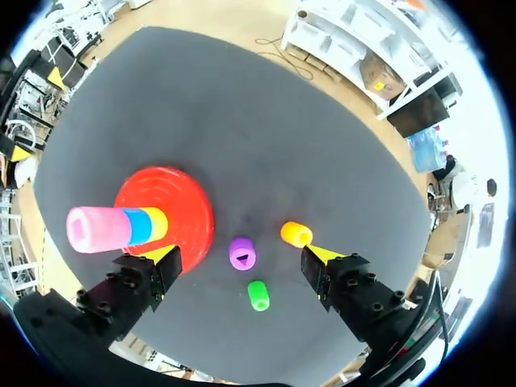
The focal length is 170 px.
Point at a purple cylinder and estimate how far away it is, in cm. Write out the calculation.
Pixel: (243, 252)
Edge pixels: (229, 253), (255, 253)
Size in the image = 255 − 229 = 26 px
Real size ≈ 3.1 cm
Distance from the camera = focal length × real size / size in the image = 170 × 3.1 / 26 = 20.3 cm
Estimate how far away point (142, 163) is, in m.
0.244
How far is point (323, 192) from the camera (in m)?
0.262
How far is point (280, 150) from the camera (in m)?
0.263
